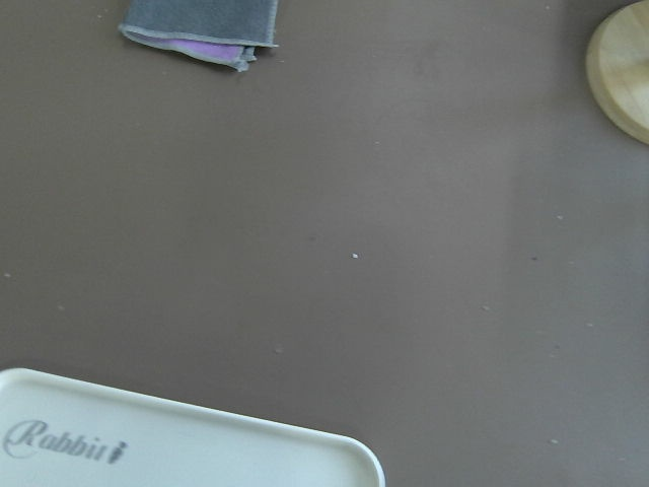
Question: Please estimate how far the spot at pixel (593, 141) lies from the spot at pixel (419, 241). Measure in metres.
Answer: 0.187 metres

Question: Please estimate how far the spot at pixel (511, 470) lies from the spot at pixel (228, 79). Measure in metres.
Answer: 0.395 metres

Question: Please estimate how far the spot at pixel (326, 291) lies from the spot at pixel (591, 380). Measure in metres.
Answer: 0.223 metres

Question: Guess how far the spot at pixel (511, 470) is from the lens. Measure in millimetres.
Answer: 354 millimetres

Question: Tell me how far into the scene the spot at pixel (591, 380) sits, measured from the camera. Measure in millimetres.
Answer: 372 millimetres

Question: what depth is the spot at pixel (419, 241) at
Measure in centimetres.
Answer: 39.1 centimetres

